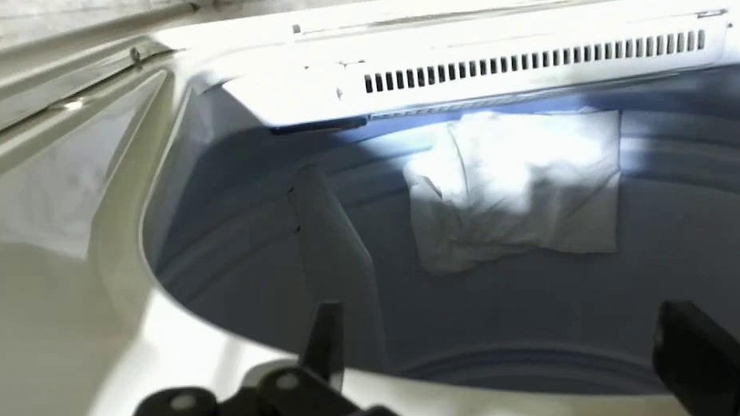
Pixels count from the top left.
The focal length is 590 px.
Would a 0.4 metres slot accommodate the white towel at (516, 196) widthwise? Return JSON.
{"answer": true}
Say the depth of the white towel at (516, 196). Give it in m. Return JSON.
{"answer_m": 0.749}
